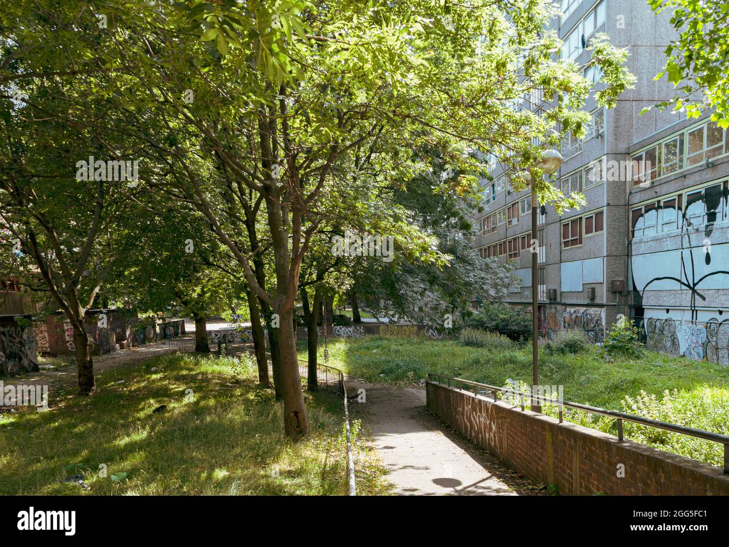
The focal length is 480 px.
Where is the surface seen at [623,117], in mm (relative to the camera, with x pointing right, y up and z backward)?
(13877, 8324, -25762)

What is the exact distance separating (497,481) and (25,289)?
17644 millimetres

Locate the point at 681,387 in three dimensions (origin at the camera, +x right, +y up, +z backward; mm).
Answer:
(7637, -2751, -11610)

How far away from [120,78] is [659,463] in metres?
8.99

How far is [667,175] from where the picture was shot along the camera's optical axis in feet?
72.9

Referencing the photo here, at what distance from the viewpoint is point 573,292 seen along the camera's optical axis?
29.6m

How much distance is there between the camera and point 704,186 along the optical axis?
20.0 m

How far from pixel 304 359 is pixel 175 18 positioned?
2548cm

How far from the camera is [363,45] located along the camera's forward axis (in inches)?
236

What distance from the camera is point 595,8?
26851 mm

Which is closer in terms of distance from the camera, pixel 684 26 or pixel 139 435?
pixel 139 435

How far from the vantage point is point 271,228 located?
1059cm

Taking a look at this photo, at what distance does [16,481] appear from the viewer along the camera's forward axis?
6924 millimetres

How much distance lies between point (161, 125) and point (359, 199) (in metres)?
4.43

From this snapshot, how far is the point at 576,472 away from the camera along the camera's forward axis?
6465 mm

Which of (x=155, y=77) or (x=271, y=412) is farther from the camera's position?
(x=271, y=412)

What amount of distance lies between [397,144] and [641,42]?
873 inches

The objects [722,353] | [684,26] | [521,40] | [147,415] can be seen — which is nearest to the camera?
[521,40]

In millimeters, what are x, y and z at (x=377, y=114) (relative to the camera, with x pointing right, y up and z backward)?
(231, 2901, -8798)

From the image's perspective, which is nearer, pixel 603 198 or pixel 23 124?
pixel 23 124

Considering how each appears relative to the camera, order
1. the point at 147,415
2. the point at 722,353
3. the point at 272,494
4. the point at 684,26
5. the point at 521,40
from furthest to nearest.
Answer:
the point at 684,26 → the point at 722,353 → the point at 147,415 → the point at 521,40 → the point at 272,494

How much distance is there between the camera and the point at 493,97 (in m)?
9.52

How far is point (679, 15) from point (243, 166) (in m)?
8.10
